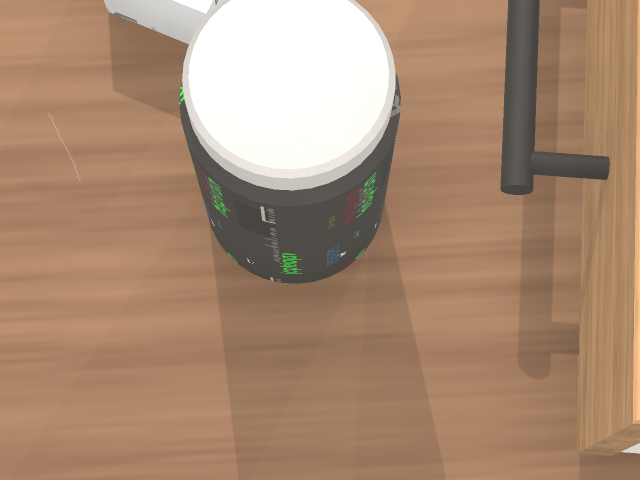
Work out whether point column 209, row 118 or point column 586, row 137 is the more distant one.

point column 586, row 137

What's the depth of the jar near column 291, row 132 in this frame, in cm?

35.8

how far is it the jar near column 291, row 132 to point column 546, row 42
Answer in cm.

17.7

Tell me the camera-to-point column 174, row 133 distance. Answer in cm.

48.8

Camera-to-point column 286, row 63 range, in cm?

36.4

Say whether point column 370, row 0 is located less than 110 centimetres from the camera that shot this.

yes

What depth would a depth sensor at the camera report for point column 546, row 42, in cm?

49.9

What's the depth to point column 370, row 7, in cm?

50.3

